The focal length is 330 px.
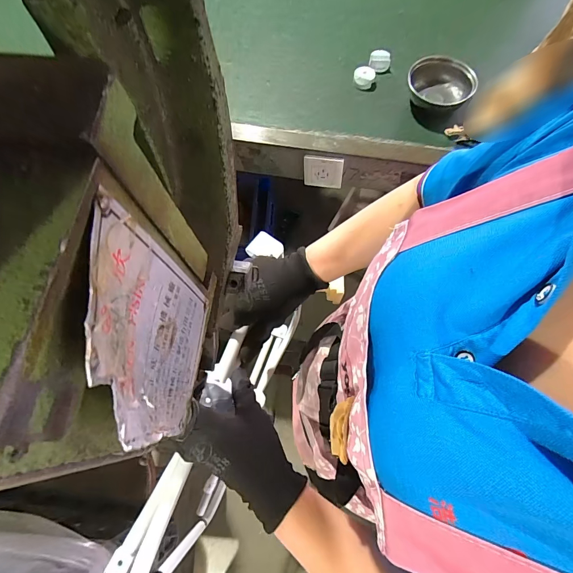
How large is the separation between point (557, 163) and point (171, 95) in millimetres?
220

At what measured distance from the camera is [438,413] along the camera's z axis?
18.3 centimetres

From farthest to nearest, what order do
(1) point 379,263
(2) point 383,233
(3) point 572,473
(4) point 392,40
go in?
1. (4) point 392,40
2. (2) point 383,233
3. (1) point 379,263
4. (3) point 572,473

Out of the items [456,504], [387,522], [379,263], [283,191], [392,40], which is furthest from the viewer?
[283,191]

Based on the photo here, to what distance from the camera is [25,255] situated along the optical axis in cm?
8.1

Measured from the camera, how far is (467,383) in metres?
0.175

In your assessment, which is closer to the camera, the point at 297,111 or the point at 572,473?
the point at 572,473

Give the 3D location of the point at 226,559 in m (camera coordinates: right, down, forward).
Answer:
(-0.220, 1.014, 1.205)

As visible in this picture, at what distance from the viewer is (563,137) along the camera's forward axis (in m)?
0.216

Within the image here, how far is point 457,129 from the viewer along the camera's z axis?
0.715 metres

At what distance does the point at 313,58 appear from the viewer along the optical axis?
2.847 feet

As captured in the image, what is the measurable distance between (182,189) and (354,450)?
210mm

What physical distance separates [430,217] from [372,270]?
0.253 ft

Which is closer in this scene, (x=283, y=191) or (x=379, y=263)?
(x=379, y=263)

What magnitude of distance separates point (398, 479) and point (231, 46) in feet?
3.523

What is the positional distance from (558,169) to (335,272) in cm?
23.4

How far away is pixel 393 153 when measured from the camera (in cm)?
69.2

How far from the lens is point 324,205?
1.673m

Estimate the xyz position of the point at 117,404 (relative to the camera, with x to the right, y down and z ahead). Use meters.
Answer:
(-0.046, 0.033, 0.092)

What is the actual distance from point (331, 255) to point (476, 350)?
22.4 cm

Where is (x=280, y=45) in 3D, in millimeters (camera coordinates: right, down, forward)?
(-13, -622, 873)

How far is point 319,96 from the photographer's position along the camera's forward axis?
783 millimetres

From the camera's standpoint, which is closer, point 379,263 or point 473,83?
point 379,263
